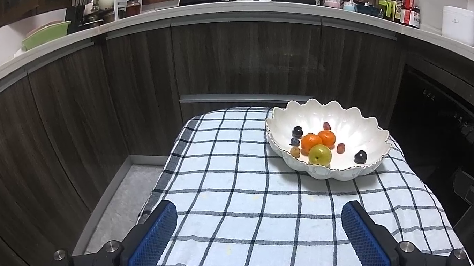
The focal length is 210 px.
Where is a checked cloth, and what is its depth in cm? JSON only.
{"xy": [248, 220], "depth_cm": 33.0}
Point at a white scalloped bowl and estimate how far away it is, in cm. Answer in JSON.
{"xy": [363, 133], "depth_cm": 49.8}
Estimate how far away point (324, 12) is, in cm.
66.3
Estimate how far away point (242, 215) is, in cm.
33.8
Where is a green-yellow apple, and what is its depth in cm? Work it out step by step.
Location: (320, 155)
Edges: (308, 153), (331, 156)
Size in the image = sqrt((331 - 308)**2 + (156 - 153)**2) = 23 px
Real size ~ 4.6 cm
Distance from the camera = focal length * real size / size in the image = 210 * 4.6 / 23 = 42.0 cm
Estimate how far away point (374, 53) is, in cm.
76.0
